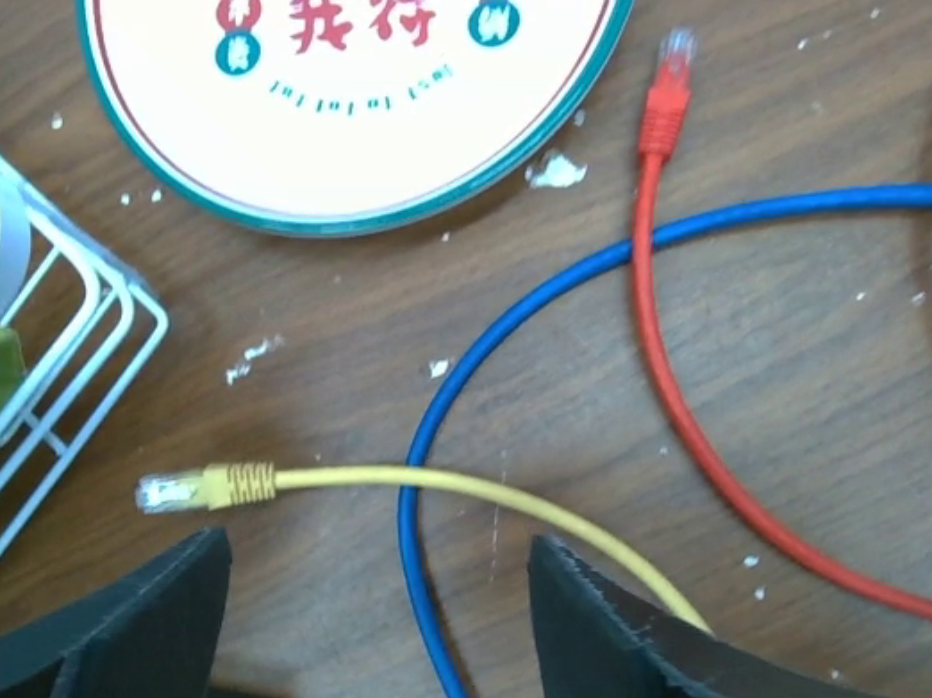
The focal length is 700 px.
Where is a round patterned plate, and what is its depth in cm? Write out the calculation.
Pixel: (350, 106)
Edges: (111, 118), (566, 118)
Size in the image = 566 - 111 = 455 px
Actual size ≈ 15.8 cm
Distance = focal length × actual size / size in the image = 700 × 15.8 / 455 = 24.3 cm
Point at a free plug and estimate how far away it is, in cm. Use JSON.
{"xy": [674, 61], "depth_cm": 22.5}
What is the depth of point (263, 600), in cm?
25.4
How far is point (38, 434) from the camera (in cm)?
23.5
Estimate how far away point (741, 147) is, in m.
0.23
